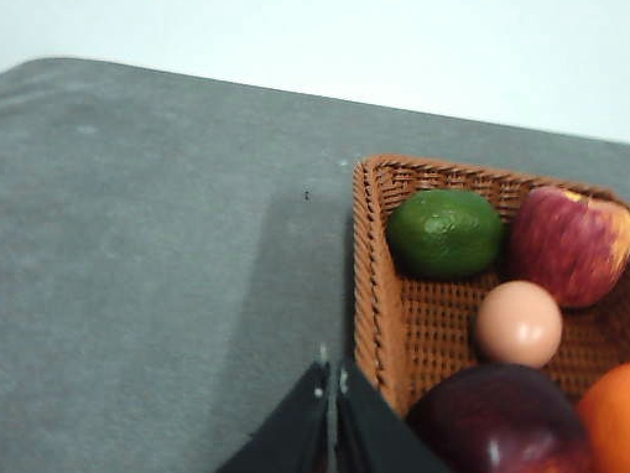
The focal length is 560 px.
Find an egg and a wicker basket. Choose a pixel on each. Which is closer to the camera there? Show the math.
Egg: at (519, 323), depth ≈ 28.5 cm
Wicker basket: at (386, 318), depth ≈ 24.6 cm
Depths: 24.6 < 28.5
Closer: wicker basket
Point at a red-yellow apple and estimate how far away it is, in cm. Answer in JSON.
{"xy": [569, 244], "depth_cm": 33.0}
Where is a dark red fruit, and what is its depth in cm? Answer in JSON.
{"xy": [504, 442], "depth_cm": 19.3}
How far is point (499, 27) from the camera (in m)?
0.666
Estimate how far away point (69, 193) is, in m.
0.416
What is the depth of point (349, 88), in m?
0.713
